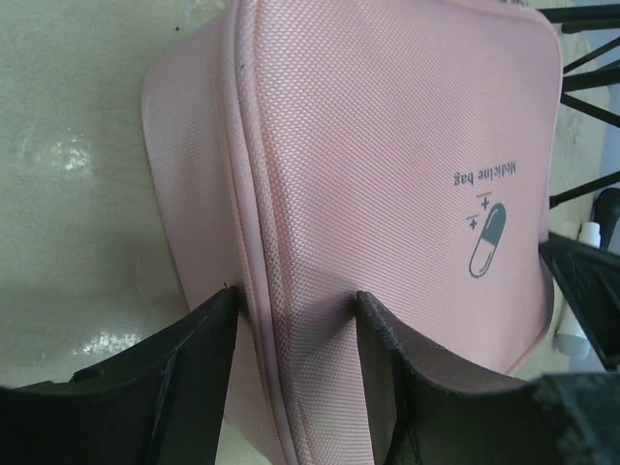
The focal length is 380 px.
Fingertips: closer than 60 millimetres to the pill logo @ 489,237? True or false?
False
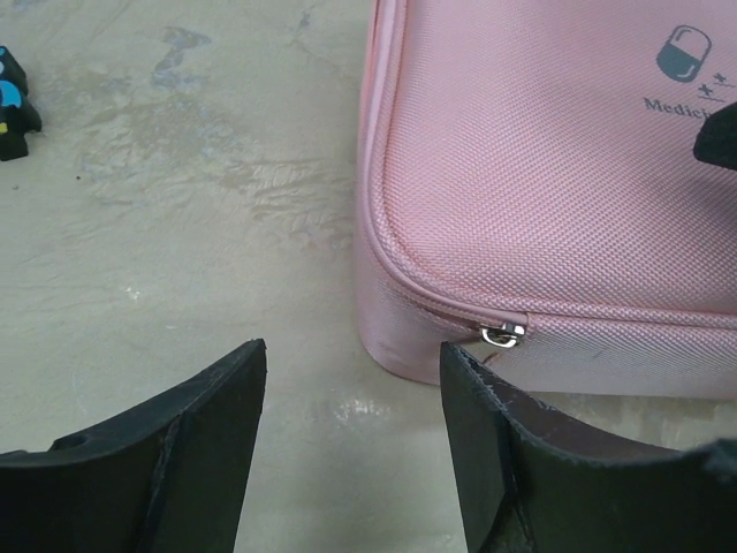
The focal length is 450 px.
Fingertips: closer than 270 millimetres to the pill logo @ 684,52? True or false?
True
